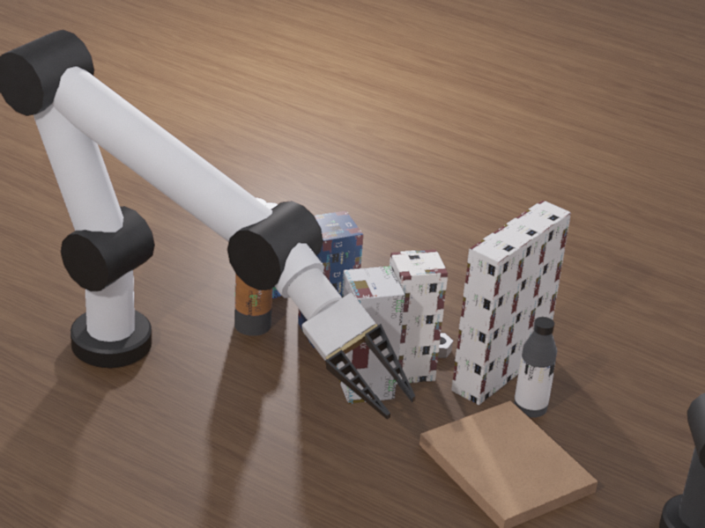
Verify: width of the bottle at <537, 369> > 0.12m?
Nope.

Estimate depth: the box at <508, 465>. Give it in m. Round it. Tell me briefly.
Somewhere near 2.0m.

